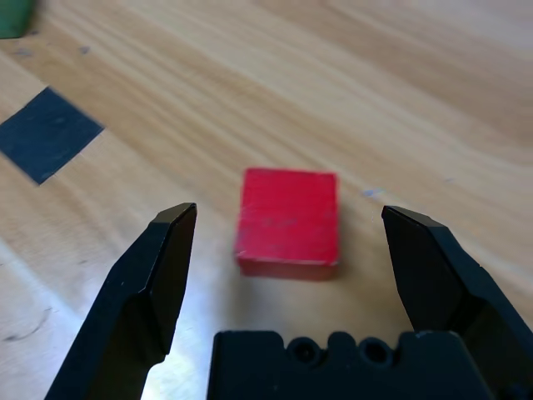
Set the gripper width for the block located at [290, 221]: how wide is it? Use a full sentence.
The block located at [290, 221] is roughly 0.038 m across.
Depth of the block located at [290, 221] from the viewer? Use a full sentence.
The distance between the lens and the block located at [290, 221] is 0.128 m.
